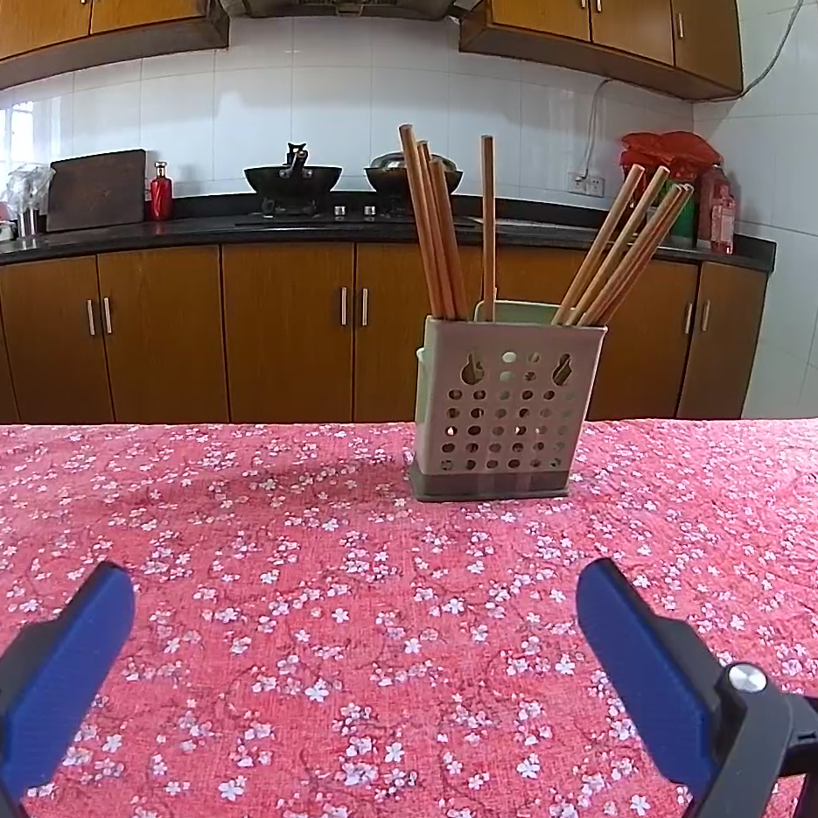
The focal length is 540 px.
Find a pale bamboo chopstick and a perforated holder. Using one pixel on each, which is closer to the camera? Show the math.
Pale bamboo chopstick: at (625, 241), depth: about 31.4 cm
Perforated holder: at (503, 390), depth: about 37.7 cm
Compare the depths: 31.4 < 37.7
Closer to the camera: pale bamboo chopstick
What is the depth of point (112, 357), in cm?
151.2
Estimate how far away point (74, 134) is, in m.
1.723
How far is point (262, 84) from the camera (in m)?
1.721
